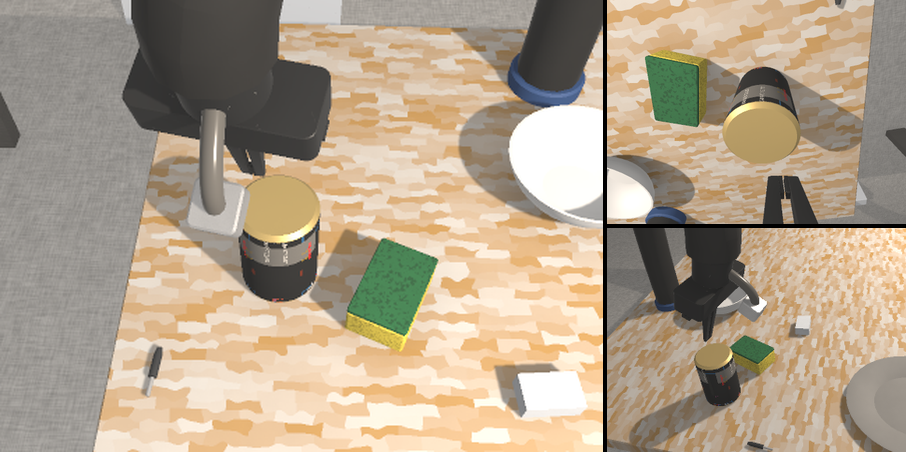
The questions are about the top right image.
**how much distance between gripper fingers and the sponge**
0.173m

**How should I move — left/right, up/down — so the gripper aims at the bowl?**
left 0.310m, down 0.181m

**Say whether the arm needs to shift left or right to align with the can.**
left

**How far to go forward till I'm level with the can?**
0.047m

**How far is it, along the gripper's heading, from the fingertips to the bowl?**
0.220m

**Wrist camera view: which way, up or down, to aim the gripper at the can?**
up

